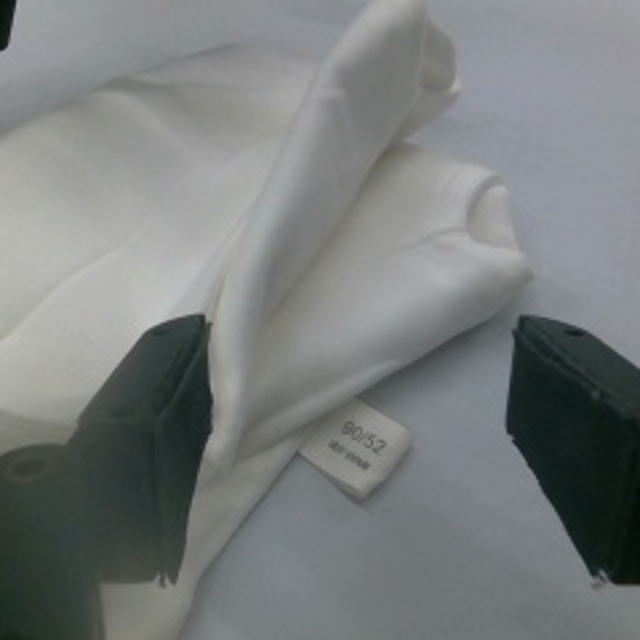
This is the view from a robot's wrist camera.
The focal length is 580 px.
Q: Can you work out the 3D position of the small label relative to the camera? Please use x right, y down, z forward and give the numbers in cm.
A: (1.2, 3.3, 15.1)
